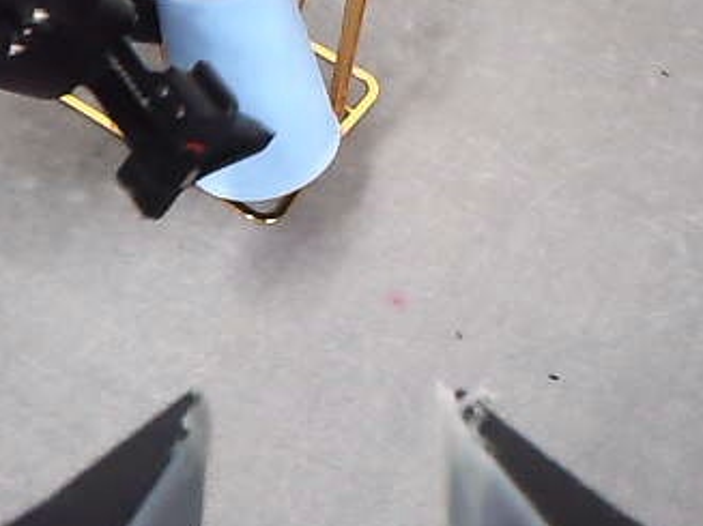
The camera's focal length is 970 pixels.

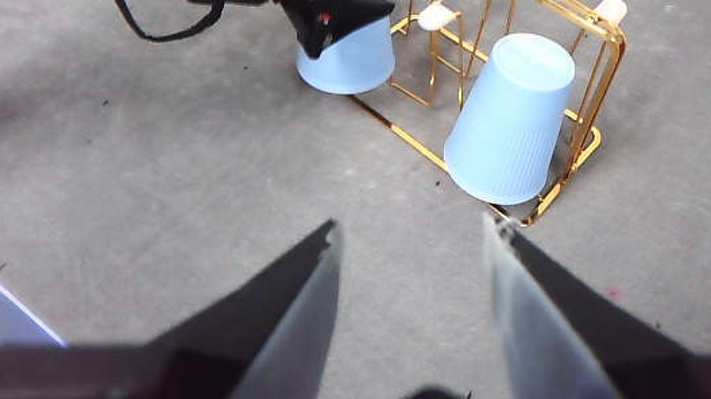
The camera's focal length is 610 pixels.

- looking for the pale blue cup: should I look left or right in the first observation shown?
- left
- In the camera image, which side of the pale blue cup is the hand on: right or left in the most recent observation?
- left
